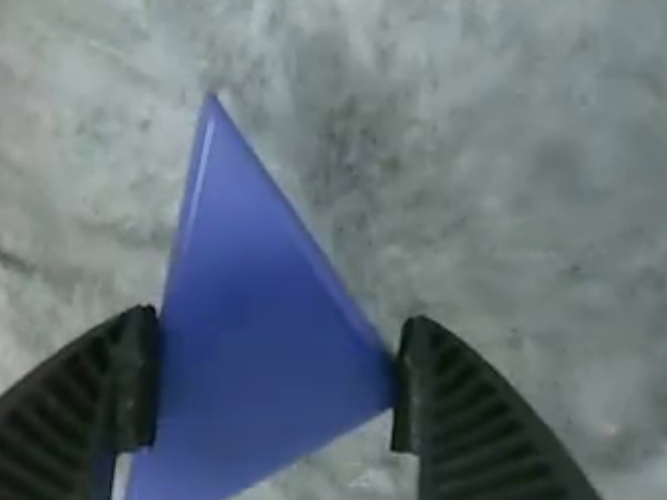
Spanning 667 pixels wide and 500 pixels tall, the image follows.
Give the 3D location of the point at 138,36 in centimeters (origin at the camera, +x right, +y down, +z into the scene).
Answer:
(-3.0, -3.3, 13.7)

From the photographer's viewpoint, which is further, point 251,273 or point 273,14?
point 273,14

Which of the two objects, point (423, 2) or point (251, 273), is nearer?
point (251, 273)

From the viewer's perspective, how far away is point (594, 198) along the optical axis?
15.3cm

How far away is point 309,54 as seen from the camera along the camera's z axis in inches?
5.55

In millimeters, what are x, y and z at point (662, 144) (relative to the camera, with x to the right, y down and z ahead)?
(54, -18, 152)

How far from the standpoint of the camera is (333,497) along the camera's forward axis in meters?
0.159

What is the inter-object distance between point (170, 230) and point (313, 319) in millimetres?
38

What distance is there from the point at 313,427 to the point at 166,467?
0.071 ft

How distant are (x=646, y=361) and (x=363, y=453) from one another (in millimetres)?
51

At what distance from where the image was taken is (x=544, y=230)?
0.153 metres

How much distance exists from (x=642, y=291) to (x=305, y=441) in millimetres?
68

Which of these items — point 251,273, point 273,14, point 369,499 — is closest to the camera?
point 251,273

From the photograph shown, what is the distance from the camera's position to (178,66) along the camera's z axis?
13.9 centimetres

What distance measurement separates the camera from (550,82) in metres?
0.147

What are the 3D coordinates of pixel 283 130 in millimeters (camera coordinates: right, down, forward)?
(-8, -19, 143)

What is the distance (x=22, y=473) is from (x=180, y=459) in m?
0.035

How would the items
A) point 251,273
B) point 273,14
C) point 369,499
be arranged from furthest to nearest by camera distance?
point 369,499, point 273,14, point 251,273

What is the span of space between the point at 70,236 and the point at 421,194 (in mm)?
58

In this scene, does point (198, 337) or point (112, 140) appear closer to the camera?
point (198, 337)

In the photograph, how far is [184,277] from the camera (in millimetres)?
118

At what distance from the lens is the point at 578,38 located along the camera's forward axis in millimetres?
146

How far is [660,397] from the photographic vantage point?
162 millimetres
